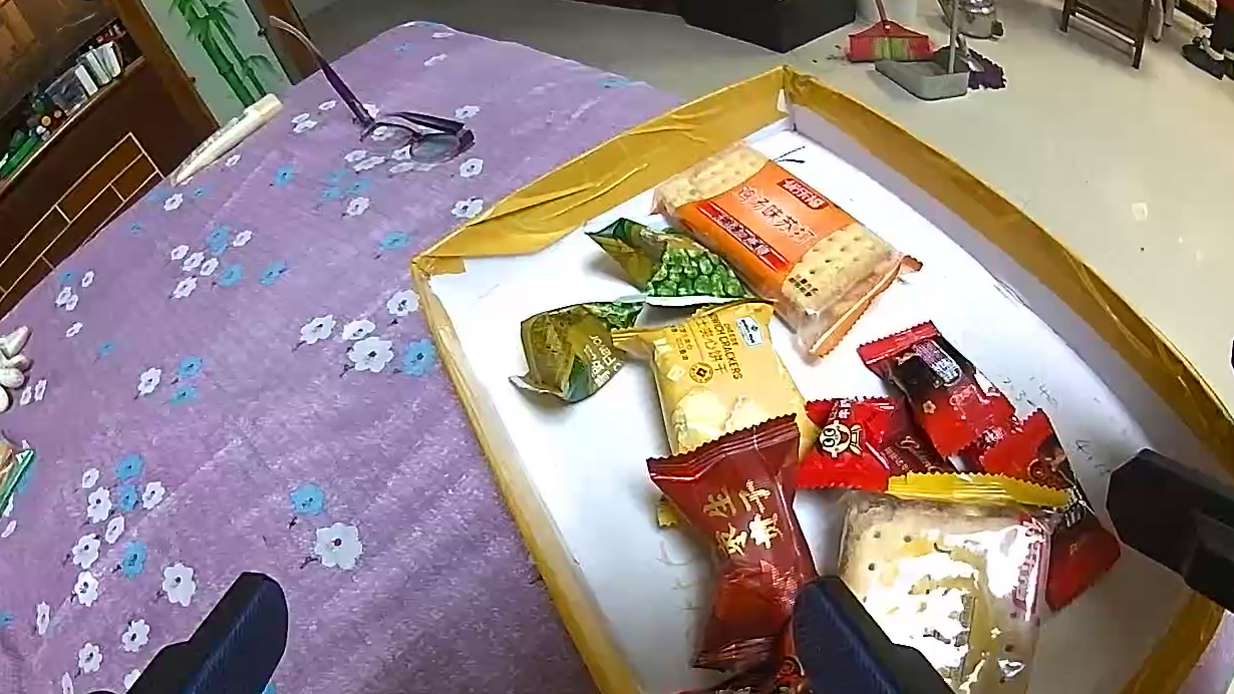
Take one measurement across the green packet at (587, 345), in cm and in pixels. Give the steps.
Real size ≈ 4.5 cm
Opposite edges: (521, 326), (623, 356)
Apparent size = sqrt((623 - 521)^2 + (356 - 326)^2) = 106 px
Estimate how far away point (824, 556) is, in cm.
18.9
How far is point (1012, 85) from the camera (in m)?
1.425
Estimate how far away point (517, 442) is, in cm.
25.8
